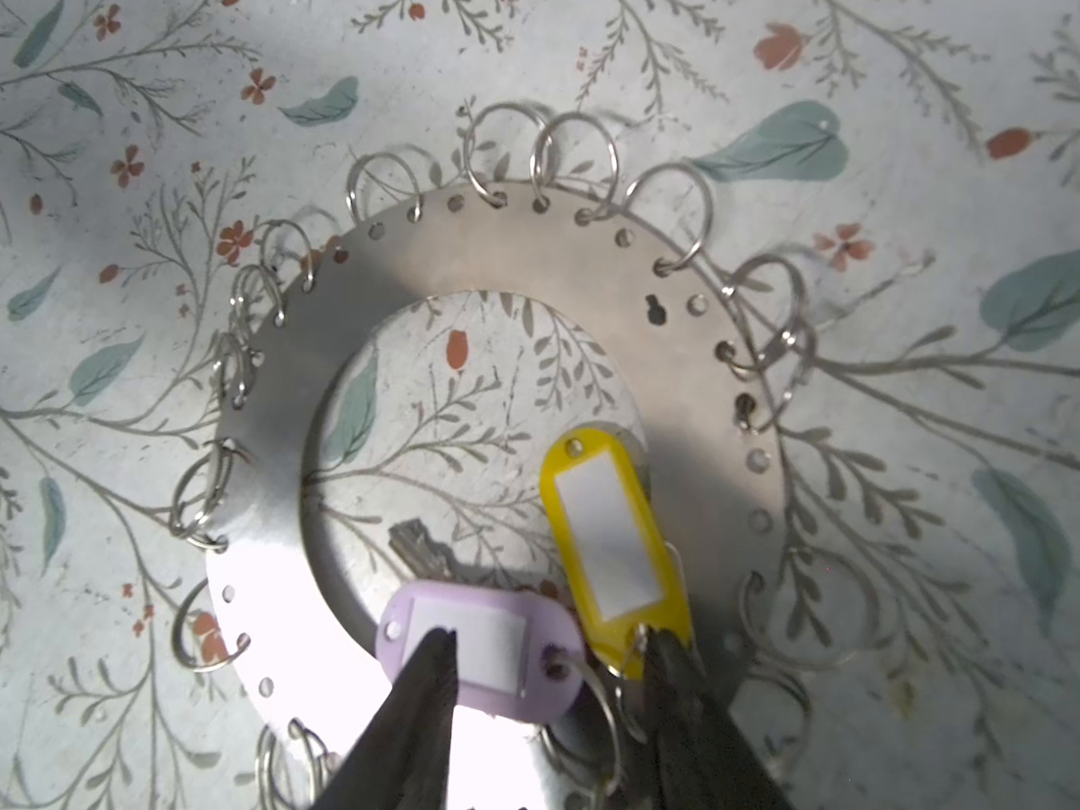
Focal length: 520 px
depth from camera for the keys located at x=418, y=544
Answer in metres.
0.127 metres
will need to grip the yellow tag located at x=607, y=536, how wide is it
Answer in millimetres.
22 millimetres
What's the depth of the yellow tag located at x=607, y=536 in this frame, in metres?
0.112 metres
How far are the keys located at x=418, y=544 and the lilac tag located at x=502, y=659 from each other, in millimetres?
33 millimetres
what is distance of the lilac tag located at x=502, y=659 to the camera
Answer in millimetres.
109 millimetres
